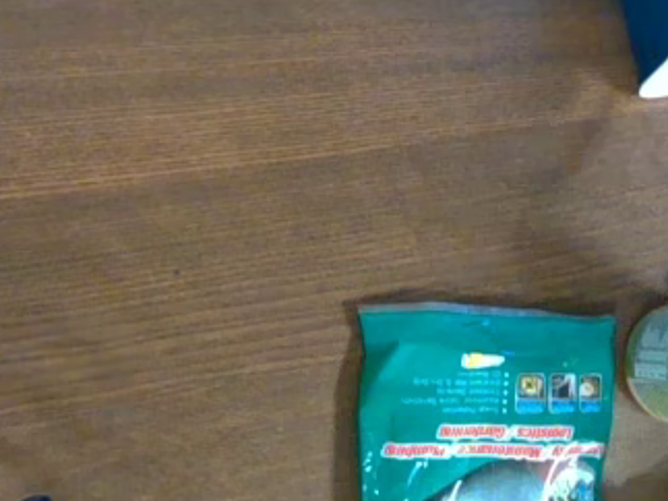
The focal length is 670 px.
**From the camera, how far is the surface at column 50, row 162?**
13.2 in

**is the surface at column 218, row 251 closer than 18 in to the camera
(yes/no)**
yes

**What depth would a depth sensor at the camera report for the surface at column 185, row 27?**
13.9 in

